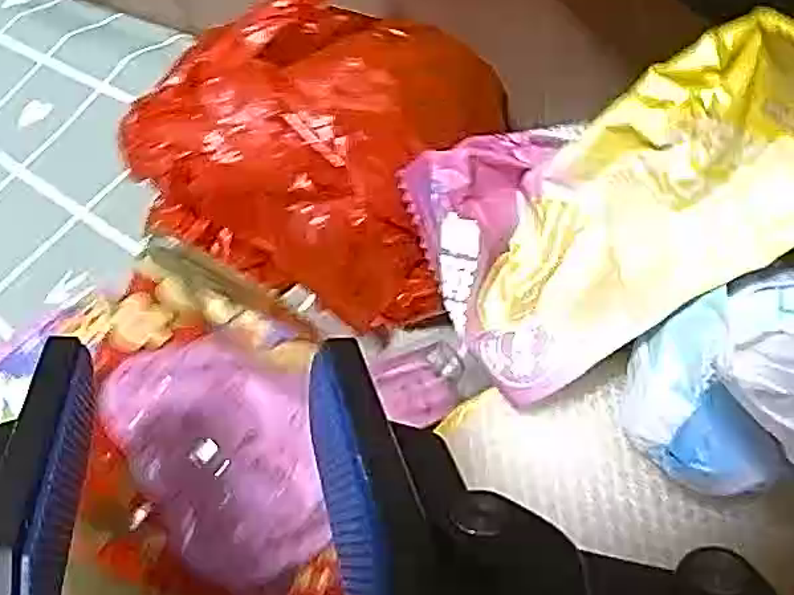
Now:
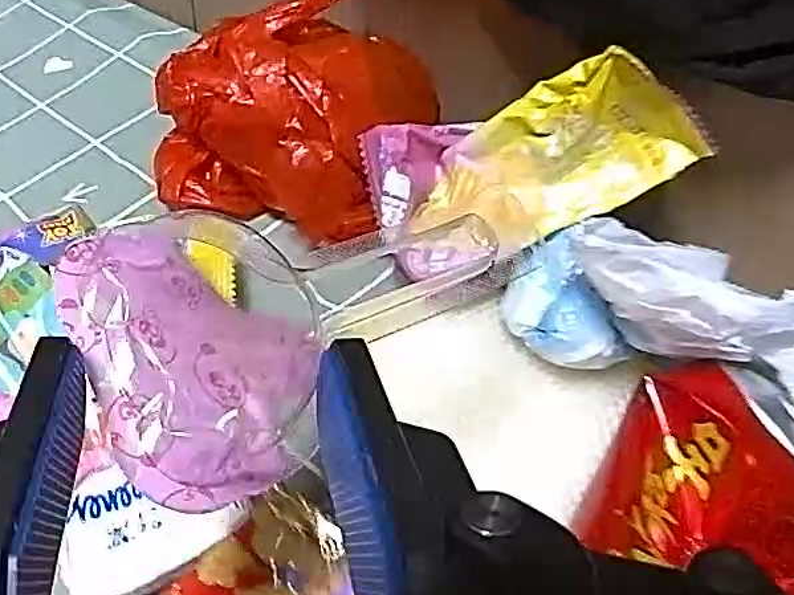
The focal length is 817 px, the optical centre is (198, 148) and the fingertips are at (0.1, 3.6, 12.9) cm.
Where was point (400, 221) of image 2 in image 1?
[470, 290]
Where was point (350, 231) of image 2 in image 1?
[407, 308]
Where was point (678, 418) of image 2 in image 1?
out of view
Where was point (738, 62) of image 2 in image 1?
out of view
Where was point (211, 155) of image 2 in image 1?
[212, 223]
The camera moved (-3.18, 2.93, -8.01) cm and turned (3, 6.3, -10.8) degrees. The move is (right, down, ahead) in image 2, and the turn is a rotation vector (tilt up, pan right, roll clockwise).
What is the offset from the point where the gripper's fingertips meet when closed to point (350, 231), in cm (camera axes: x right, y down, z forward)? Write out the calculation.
Same point in image 1: (407, 308)
Lens distortion: small
Without the rotation = (407, 308) rotated by (-3, -6.3, 10.8) degrees = (279, 377)
Shift in y = 377 − 231 = 146 px
Pixels from centre = 377 − 148 = 229 px
Depth = (focal length × move down − pixels from centre × move ahead) / shift = (817 × 2.93 − 229 × (-8.01)) / 146 = (2393.81 − (-1834.29)) / 146 = 4228.1 / 146 = 29.0 cm
Right of the camera = (x − centre x) × depth / focal length = (350 − 198) × 29.0 / 817 = 5.4 cm
Down from the camera = (y − centre y) × depth / focal length = (231 − 148) × 29.0 / 817 = 2.9 cm
From the fingertips = (right, down, depth) − fingertips = (5.4, 2.9, 29.0) − (0.1, 3.6, 12.9) = (5.3, -0.7, 16.1) cm
Would closing now pinch that exact spot? no
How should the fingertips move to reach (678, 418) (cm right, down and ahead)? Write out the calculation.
Same point in image 1: out of view, so can't triangulate
Depth by eye ≈ 17.5 cm
Right of the camera ≈ 12.3 cm
Down from the camera ≈ 6.9 cm
From the fingertips = (right, down, depth) − fingertips = (12.3, 6.9, 17.5) − (0.1, 3.6, 12.9) = (12.2, 3.3, 4.6) cm
Would closing now pinch that exact spot? no
